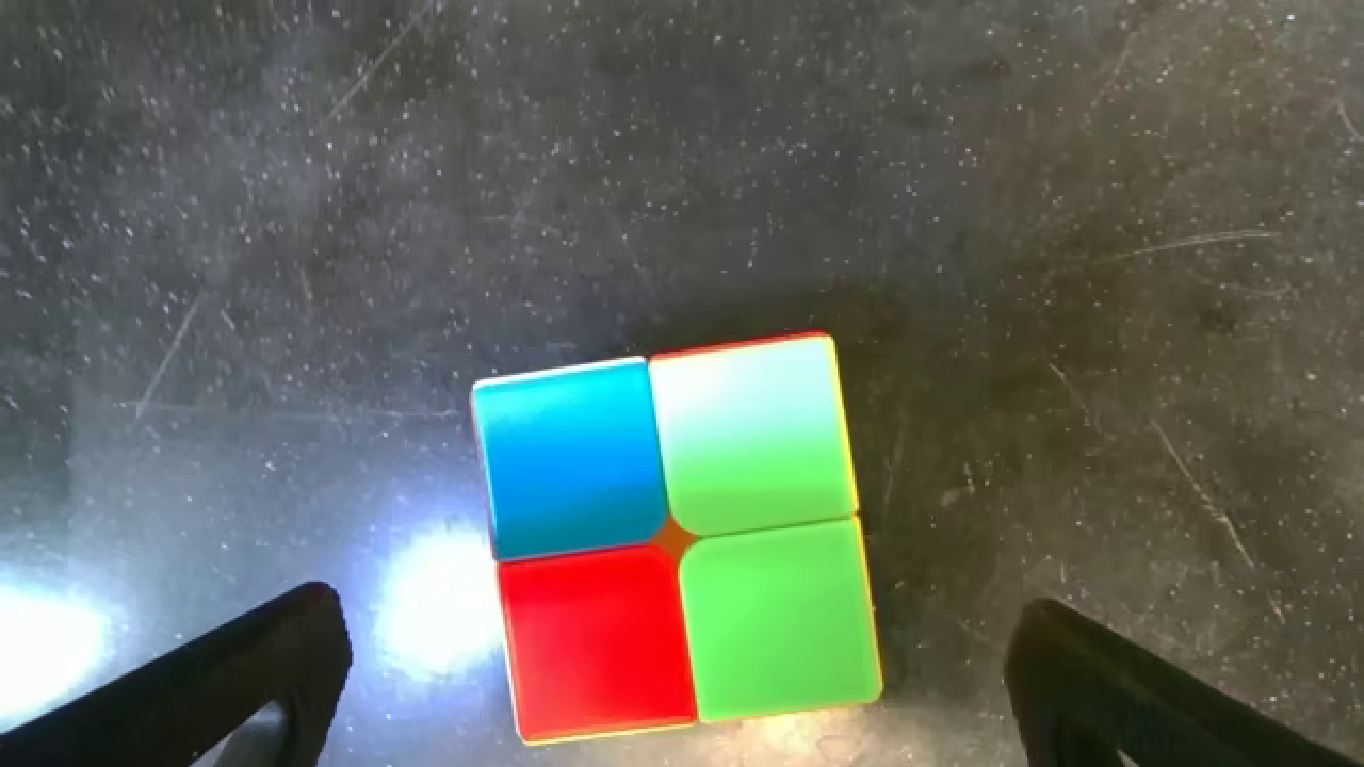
**Would the colour cube at pixel (x=678, y=550) overhang the gripper less than the coloured cube at pixel (x=565, y=418) does?**
No

**Should the robot plan a narrower path for the colour cube at pixel (x=678, y=550) than for the coloured cube at pixel (x=565, y=418)?**
No

